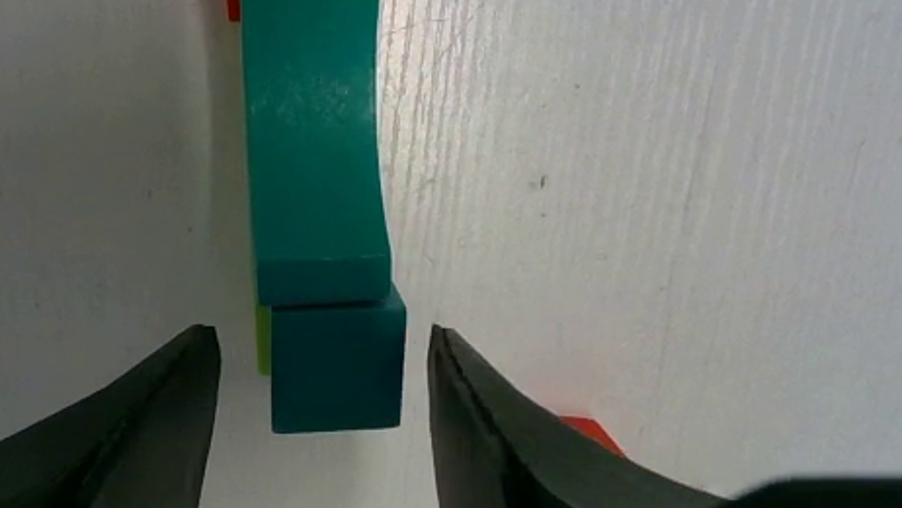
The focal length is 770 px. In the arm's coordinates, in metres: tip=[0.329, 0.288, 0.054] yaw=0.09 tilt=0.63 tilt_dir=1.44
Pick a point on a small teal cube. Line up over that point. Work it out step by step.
Small teal cube: at (338, 358)
Spot straight below the gripper: (321, 346)
Error right in the picture ≈ 0.002 m
Error up in the picture ≈ 0.001 m
Picture right, in the arm's axes = (cos(yaw), sin(yaw)) = (cos(0.09), sin(0.09)) = (0.996, 0.090)
Picture up, in the arm's axes = (-sin(yaw), cos(yaw)) = (-0.090, 0.996)
Move = error right × picture right + error up × picture up = 0.002 × (0.996, 0.090) + 0.001 × (-0.090, 0.996) = (0.002, 0.001) m
New position = tip + move = (0.329, 0.288) + (0.002, 0.001) = (0.331, 0.289) m
Distance to move = √(0.002² + 0.001²) = 0.002 m
Already lined up (within 0.02 m)? 0.002 < 0.02, so yes
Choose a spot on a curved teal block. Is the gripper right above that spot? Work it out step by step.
Curved teal block: at (315, 75)
Spot straight below the gripper: (321, 346)
Error right in the picture ≈ -0.001 m
Error up in the picture ≈ 0.051 m
Picture right, in the arm's axes = (cos(yaw), sin(yaw)) = (cos(0.09), sin(0.09)) = (0.996, 0.090)
Picture up, in the arm's axes = (-sin(yaw), cos(yaw)) = (-0.090, 0.996)
Move = error right × picture right + error up × picture up = -0.001 × (0.996, 0.090) + 0.051 × (-0.090, 0.996) = (-0.006, 0.051) m
New position = tip + move = (0.329, 0.288) + (-0.006, 0.051) = (0.323, 0.339) m
Distance to move = √((-0.006)² + 0.051²) = 0.051 m
Lined up (within 0.02 m)? 0.051 ≥ 0.02, so no
